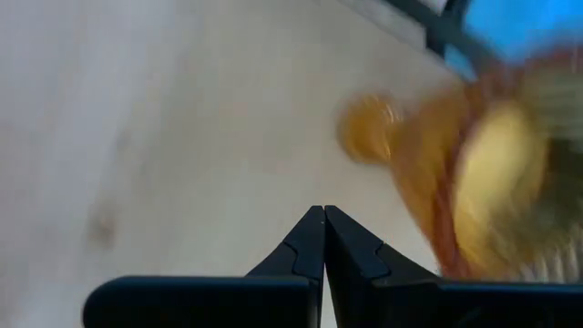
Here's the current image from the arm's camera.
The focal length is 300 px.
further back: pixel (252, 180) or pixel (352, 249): pixel (252, 180)
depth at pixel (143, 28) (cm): 24.1
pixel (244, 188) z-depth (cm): 30.0
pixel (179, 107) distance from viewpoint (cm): 26.4
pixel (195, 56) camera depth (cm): 25.7
